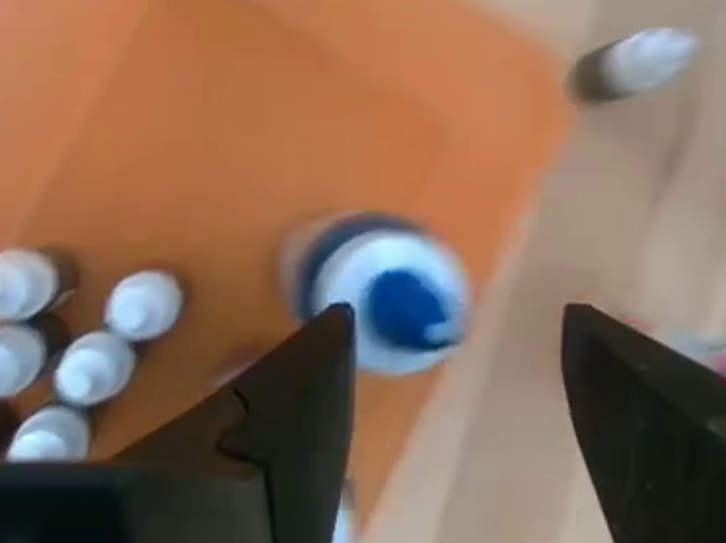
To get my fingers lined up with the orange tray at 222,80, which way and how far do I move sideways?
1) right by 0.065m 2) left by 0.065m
2
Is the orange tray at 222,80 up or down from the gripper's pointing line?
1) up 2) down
1
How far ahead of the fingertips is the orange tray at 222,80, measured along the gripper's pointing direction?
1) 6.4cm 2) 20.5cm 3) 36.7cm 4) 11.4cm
4
